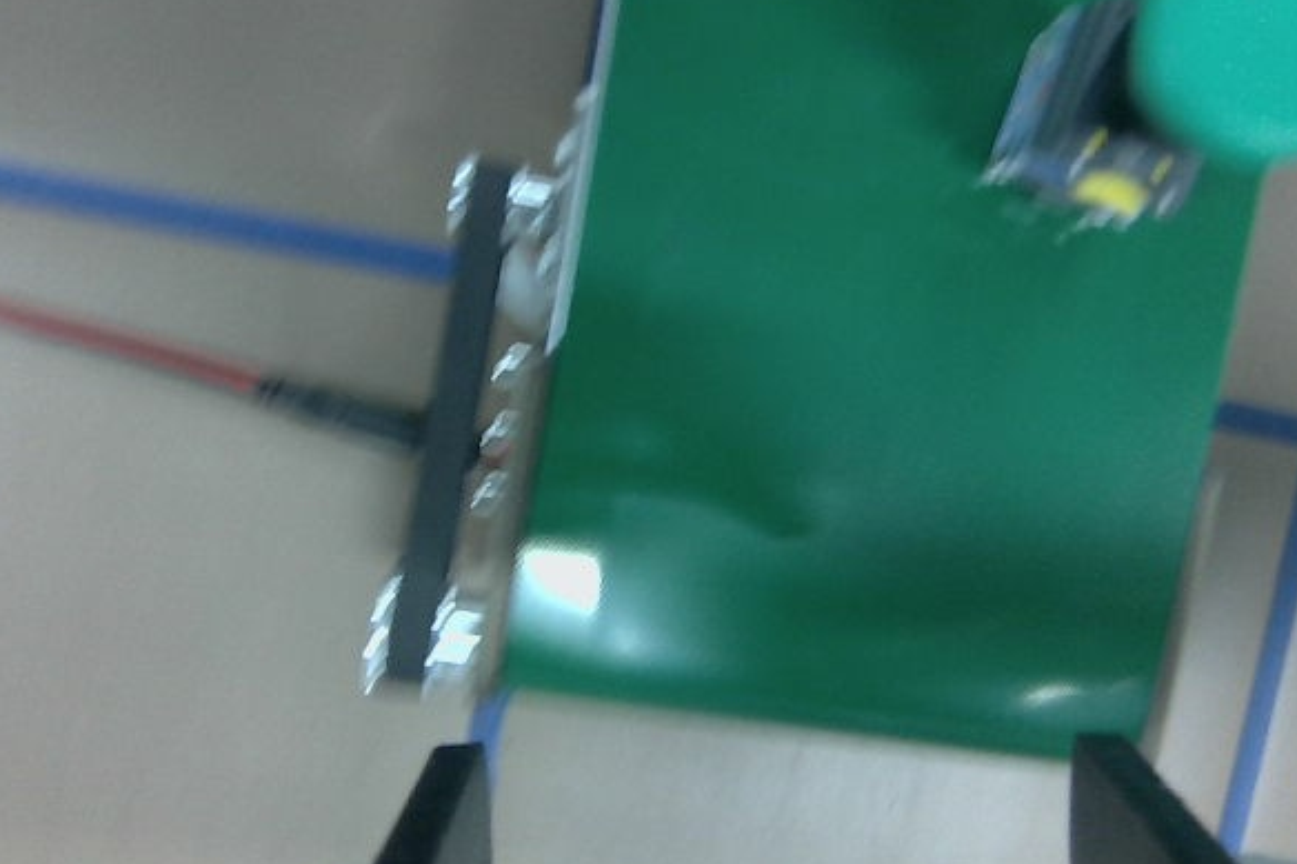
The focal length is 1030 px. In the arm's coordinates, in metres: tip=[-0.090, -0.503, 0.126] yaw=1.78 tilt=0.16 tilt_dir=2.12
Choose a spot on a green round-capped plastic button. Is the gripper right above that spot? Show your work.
Green round-capped plastic button: pixel (1260, 27)
Going straight down, the gripper lands at: (707, 643)
Offset right in the picture ≈ 0.087 m
Offset up in the picture ≈ 0.117 m
Picture right, in the arm's axes = (cos(yaw), sin(yaw)) = (cos(1.78), sin(1.78)) = (-0.208, 0.978)
Picture up, in the arm's axes = (-sin(yaw), cos(yaw)) = (-0.978, -0.208)
Move = offset right × picture right + offset up × picture up = 0.087 × (-0.208, 0.978) + 0.117 × (-0.978, -0.208) = (-0.133, 0.061) m
Goal = tip + move = (-0.090, -0.503) + (-0.133, 0.061) = (-0.223, -0.442) m
Length of the move = √((-0.133)² + 0.061²) = 0.146 m
Lined up (within 0.02 m)? 0.146 ≥ 0.02, so no
